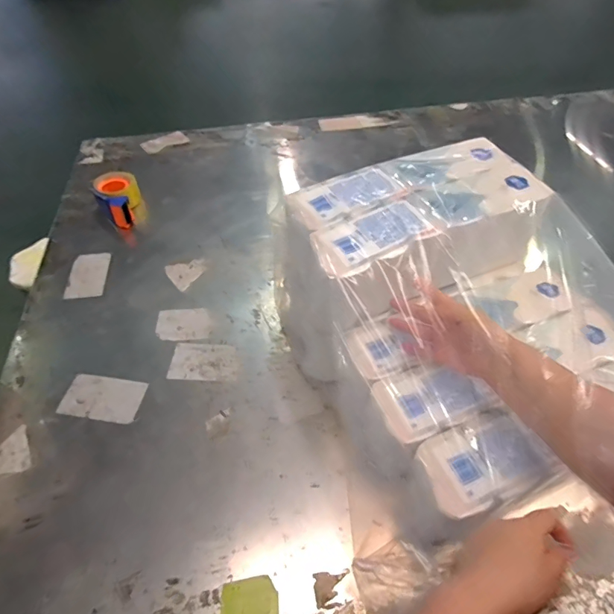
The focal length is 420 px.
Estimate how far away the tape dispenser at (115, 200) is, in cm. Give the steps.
Edge pixels: (107, 173), (133, 226)
Physical size ≈ 14.4 cm
Size in pixels = √((133 - 107)² + (226 - 173)²) = 59 px
Distance from the camera = focal length × physical size / size in pixels = 420 × 14.4 / 59 = 102.5 cm
